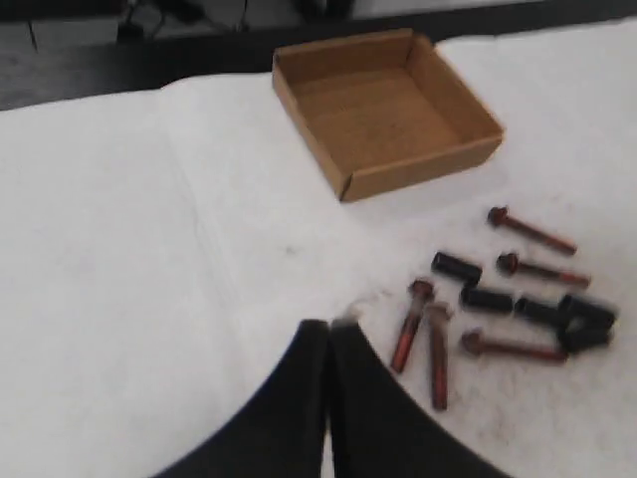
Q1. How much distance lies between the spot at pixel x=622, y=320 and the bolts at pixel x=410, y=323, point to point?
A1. 6.0 inches

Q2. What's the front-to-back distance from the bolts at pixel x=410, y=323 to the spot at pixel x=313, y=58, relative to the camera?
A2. 4.1 inches

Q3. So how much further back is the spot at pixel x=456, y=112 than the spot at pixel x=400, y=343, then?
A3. 4.1 inches

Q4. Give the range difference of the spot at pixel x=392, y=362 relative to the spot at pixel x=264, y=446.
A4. 9.5 inches

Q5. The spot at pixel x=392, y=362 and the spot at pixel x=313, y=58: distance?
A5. 10.3 inches

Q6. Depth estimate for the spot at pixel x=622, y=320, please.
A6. 13.6 inches

